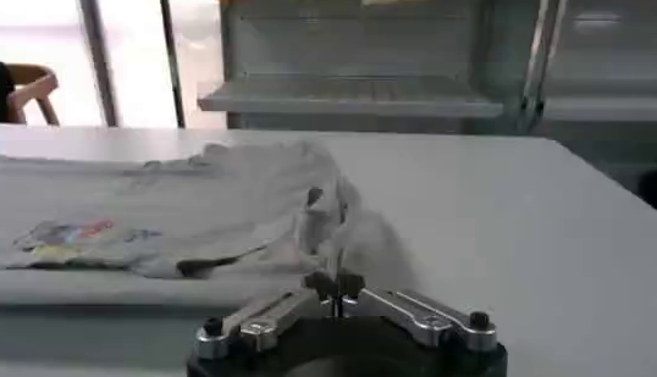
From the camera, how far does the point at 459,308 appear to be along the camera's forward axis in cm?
28.9

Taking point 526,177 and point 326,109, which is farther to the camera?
point 326,109

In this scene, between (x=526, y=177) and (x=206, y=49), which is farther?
(x=206, y=49)

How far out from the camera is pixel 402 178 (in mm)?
507

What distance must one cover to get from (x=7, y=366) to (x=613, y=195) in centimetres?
57.9

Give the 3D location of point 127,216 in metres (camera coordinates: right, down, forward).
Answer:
(-0.202, 0.028, 0.402)

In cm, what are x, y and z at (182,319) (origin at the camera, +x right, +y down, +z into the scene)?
(-10.1, 9.0, 27.6)

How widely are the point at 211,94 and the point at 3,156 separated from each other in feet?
2.574

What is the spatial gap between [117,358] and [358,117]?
53.57 inches

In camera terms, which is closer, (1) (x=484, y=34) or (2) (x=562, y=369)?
(2) (x=562, y=369)

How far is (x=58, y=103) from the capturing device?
195.8 centimetres

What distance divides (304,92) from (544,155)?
2.775ft

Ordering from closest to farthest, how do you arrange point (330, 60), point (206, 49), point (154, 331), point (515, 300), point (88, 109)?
point (154, 331) → point (515, 300) → point (330, 60) → point (206, 49) → point (88, 109)

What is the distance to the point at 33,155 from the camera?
582 mm

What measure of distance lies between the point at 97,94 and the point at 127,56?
0.835 feet

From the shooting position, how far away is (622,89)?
4.547 feet

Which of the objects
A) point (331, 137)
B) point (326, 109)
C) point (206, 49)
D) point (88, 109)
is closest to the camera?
point (331, 137)

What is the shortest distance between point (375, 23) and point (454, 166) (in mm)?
1060

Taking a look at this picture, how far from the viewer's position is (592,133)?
4.912 ft

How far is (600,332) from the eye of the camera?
267 millimetres

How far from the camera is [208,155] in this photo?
1.732 ft

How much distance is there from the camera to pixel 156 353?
0.247 meters

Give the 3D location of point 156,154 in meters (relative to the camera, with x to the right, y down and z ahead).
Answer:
(-0.252, -0.050, 0.589)
